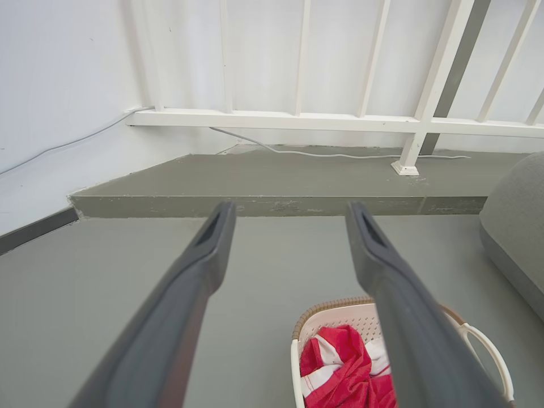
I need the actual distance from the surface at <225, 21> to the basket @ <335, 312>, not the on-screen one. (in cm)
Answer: 69.0
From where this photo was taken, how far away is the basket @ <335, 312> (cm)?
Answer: 46.1
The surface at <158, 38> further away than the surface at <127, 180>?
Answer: No
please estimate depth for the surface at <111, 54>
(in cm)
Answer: 65.6
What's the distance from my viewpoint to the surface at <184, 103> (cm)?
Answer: 86.7
